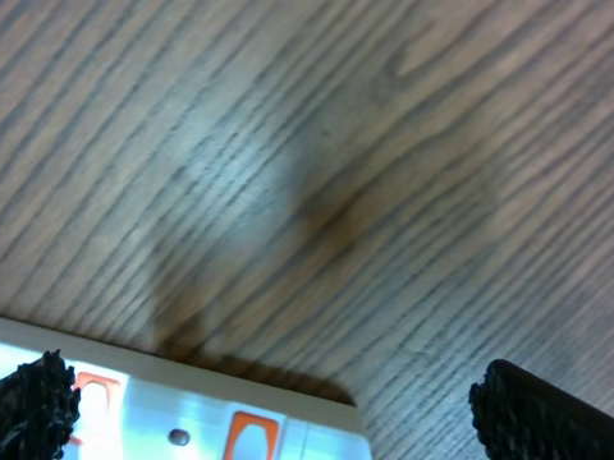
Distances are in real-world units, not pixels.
**Question:** Measure how far pixel 302,194 and pixel 409,179 are from each other.
**Answer:** 38 mm

**Question:** Distance of pixel 79,59 from the lens?
**Answer:** 138 mm

**Question:** What's the distance between pixel 79,59 and pixel 408,354?
**Answer:** 157 mm

